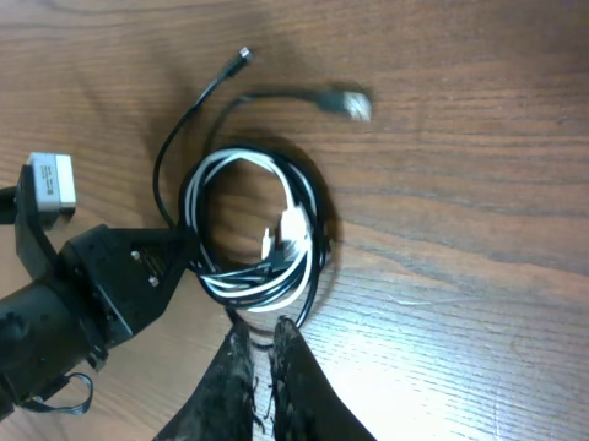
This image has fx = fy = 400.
distant one of the surface at <96, 39>, the surface at <199, 195>: the surface at <96, 39>
distant one of the surface at <261, 330>, the surface at <70, 200>: the surface at <261, 330>
distant one of the surface at <61, 237>, the surface at <238, 185>: the surface at <61, 237>
the surface at <329, 90> depth: 26.6 centimetres
the surface at <96, 39> / the surface at <261, 330> distance: 31.4 centimetres
